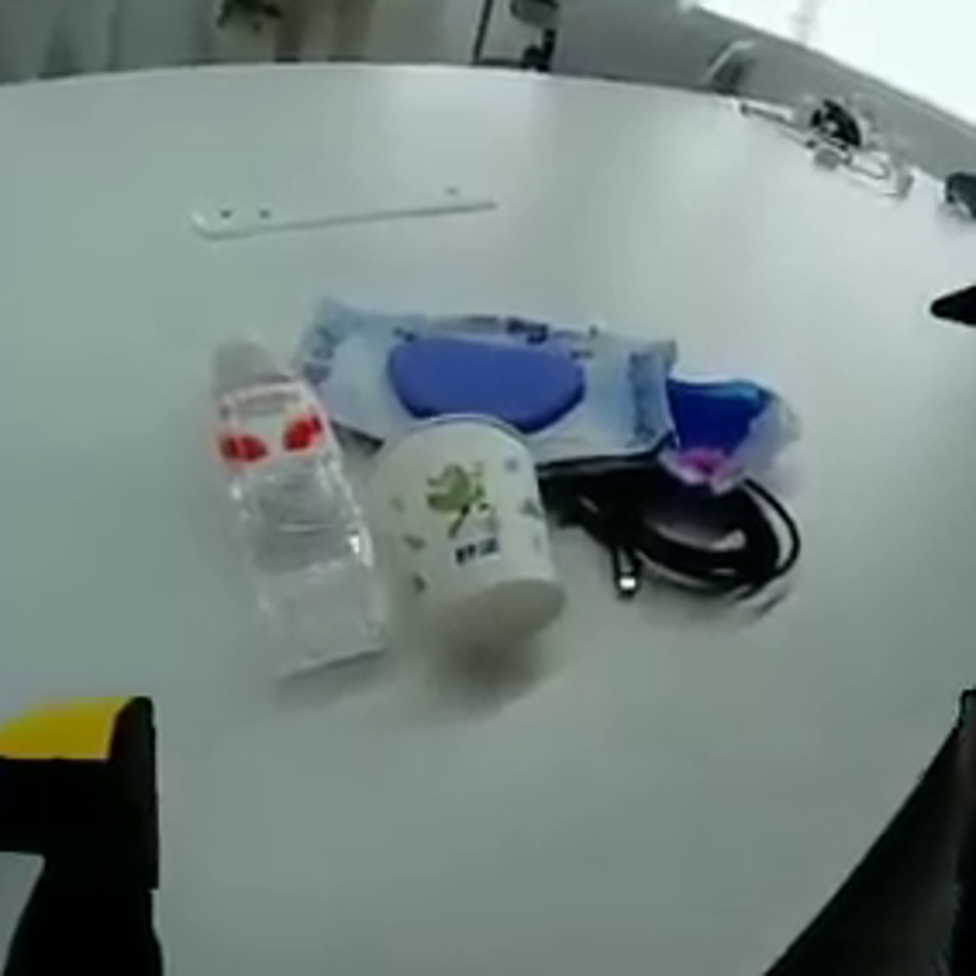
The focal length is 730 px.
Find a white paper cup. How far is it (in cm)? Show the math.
Position in the image: (456, 505)
Edges: (438, 422), (489, 644)
Size in the image = √((489 - 438)² + (644 - 422)²) = 228 px
Physical size ≈ 9.3 cm
Depth = focal length · physical size / size in the image = 730 · 9.3 / 228 = 29.8 cm
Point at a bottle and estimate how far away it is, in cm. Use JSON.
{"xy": [312, 556], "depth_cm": 25.3}
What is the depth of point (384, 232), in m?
0.589
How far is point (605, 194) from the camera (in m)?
0.806
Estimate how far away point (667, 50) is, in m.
1.933
